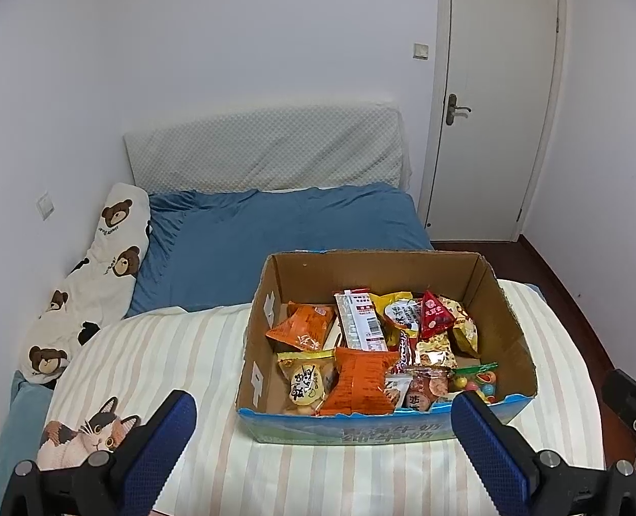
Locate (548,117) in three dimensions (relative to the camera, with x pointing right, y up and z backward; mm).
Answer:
(1451, 968, -1450)

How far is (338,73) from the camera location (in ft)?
4.570

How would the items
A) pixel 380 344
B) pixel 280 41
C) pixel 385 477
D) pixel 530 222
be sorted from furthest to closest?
pixel 530 222 > pixel 280 41 > pixel 380 344 > pixel 385 477

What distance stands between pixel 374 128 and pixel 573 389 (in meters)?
1.483

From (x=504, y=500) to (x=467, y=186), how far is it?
6.715ft

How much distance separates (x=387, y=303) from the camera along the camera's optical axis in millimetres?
474

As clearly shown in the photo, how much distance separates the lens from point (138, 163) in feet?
4.921

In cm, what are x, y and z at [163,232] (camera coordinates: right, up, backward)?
(-72.1, 13.6, -133.8)

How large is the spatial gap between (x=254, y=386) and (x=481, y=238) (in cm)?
216.6

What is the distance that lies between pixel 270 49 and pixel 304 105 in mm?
356

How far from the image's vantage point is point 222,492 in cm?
28.3

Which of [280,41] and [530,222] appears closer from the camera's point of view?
[280,41]

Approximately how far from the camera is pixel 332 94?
4.796ft

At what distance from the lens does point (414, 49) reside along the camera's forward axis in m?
1.302

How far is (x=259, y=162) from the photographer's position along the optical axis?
1582 mm

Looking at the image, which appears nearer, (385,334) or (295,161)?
(385,334)

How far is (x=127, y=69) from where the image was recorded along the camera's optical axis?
1.206 meters

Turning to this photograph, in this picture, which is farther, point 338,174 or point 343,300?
point 338,174

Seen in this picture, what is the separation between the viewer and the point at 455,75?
4.523ft

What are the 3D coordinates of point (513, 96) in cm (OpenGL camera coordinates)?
(113.6, 101.3, -141.2)

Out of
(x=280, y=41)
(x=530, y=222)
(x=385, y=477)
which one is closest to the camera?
(x=385, y=477)

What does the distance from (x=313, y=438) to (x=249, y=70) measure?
5.221ft

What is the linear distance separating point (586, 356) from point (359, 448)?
5.802 ft
